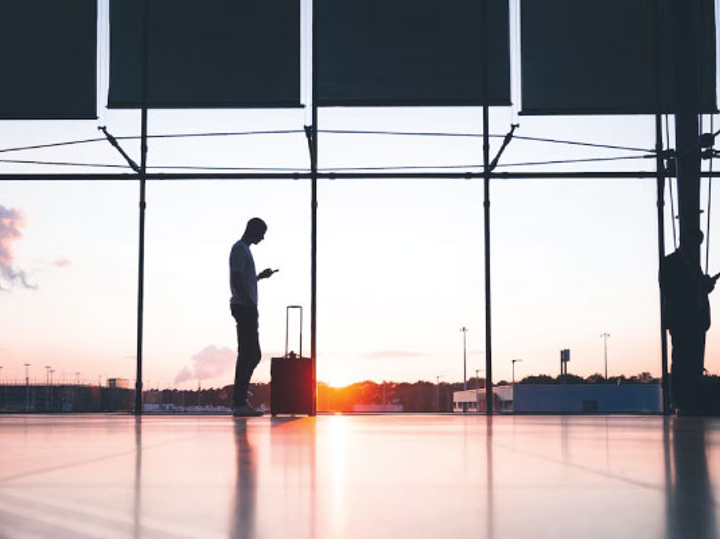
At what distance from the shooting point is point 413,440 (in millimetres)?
3282

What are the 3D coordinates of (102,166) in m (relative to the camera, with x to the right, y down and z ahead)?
(-2.29, -0.92, 8.31)

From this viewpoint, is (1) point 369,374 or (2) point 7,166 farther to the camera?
(1) point 369,374

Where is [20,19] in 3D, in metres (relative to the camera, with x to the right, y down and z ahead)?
(-3.17, -2.34, 8.70)

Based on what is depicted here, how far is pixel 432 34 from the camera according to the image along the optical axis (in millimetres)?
8510

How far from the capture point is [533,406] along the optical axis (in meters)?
47.1

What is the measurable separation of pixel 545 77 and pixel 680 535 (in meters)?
7.73

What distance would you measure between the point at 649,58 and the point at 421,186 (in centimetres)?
238

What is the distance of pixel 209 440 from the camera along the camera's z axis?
327cm

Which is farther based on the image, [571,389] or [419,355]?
[571,389]

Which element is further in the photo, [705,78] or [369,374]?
[369,374]

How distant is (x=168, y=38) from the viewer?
8.60 meters

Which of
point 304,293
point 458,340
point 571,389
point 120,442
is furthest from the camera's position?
point 571,389

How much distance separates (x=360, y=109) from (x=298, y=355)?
8.03ft

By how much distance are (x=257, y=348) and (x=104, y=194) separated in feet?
9.99

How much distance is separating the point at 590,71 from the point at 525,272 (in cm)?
191

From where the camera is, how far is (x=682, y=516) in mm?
1220

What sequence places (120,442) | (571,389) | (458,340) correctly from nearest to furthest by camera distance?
1. (120,442)
2. (458,340)
3. (571,389)

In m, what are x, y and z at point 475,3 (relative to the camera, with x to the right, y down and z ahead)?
(1.06, -2.44, 8.54)

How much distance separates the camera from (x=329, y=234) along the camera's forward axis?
7.98 m

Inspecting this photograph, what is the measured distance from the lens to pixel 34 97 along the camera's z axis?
8.61m

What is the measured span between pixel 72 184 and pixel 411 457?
6.75 m

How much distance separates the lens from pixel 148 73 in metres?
8.44
